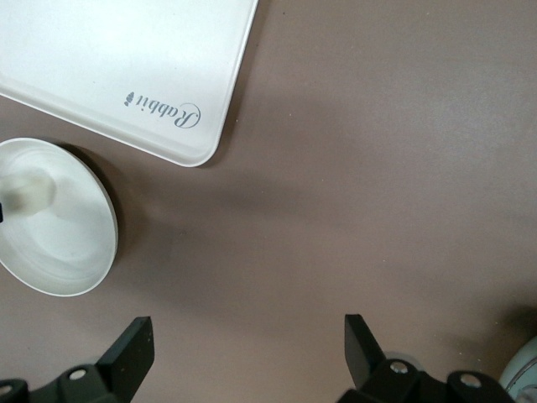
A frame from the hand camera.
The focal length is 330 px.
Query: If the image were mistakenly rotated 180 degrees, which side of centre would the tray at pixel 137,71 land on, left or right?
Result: Right
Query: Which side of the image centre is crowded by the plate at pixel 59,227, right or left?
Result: Left
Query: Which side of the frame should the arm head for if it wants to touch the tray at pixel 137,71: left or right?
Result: Left
